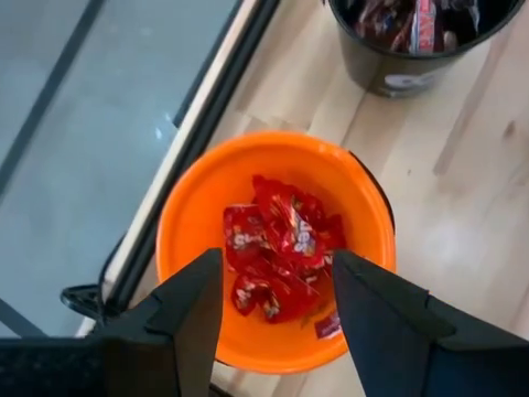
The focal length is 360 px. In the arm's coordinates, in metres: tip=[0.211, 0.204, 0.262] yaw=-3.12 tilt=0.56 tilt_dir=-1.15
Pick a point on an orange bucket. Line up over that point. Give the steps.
Orange bucket: pixel (194, 225)
Spot straight below the gripper: (317, 262)
Gap right in the image ≈ -0.096 m
Gap up in the image ≈ 0.031 m
Image right, in the arm's axes = (cos(yaw), sin(yaw)) = (cos(-3.12), sin(-3.12)) = (-1.000, -0.022)
Image up, in the arm's axes = (-sin(yaw), cos(yaw)) = (0.022, -1.000)
Move = gap right × image right + gap up × image up = -0.096 × (-1.000, -0.022) + 0.031 × (0.022, -1.000) = (0.097, -0.029) m
Goal = tip + move = (0.211, 0.204) + (0.097, -0.029) = (0.308, 0.175) m
Distance to move = √(0.097² + (-0.029)²) = 0.101 m
Lined up to begin with (within 0.02 m)? 0.101 ≥ 0.02, so no
